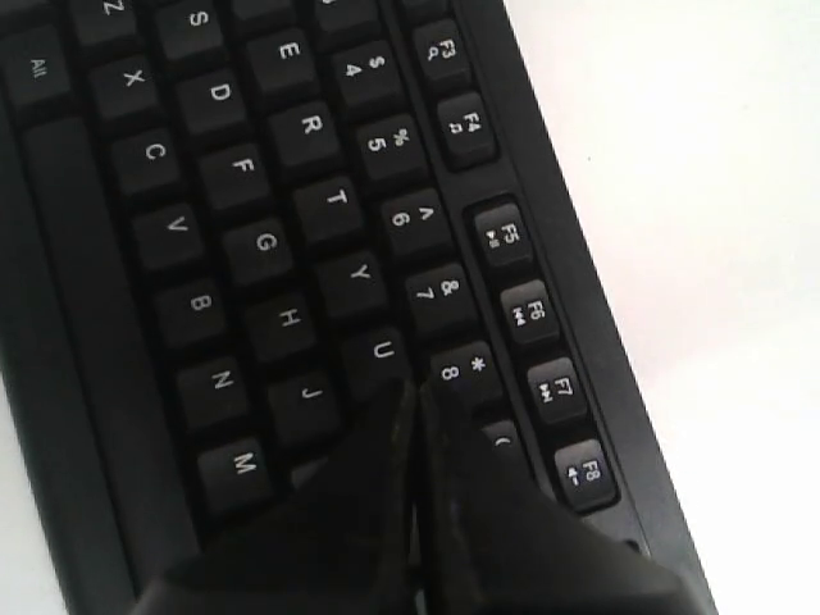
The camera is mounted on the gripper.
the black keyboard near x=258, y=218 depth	153 mm
